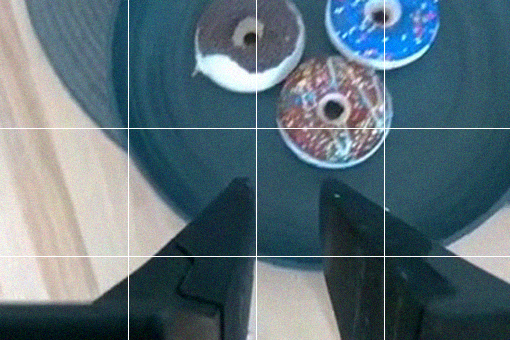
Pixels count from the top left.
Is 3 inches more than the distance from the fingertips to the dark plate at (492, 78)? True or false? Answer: false
